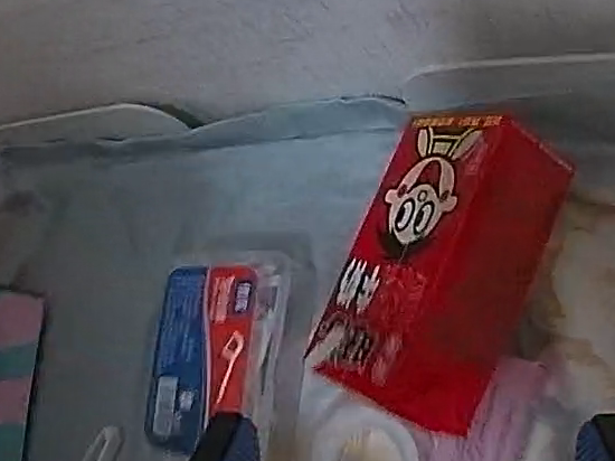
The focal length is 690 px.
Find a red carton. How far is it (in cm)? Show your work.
Pixel: (447, 251)
Opposite edges: (380, 407), (511, 118)
Size in the image = √((511 − 380)² + (407 − 118)²) = 317 px
Physical size ≈ 8.1 cm
Distance from the camera = focal length × physical size / size in the image = 690 × 8.1 / 317 = 17.6 cm
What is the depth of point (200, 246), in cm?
26.0
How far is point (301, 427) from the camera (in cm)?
21.4
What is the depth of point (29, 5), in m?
0.19
